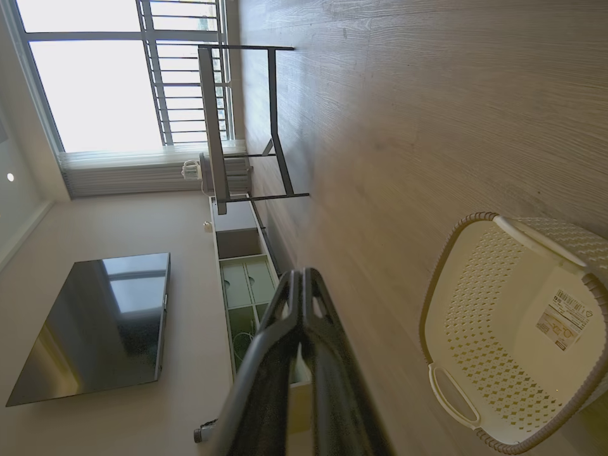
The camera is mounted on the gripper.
[request] The spot at (183, 160) and the spot at (346, 106): which one is nearer to the camera?
[reply] spot at (346, 106)
[request] What's the length of the vector from the spot at (346, 106) to the spot at (142, 166)? Use m. Leave out the unit.
[reply] 2.87
[request] Say which is nearer to the lens: the spot at (441, 199) or the spot at (363, 204).
[reply] spot at (441, 199)
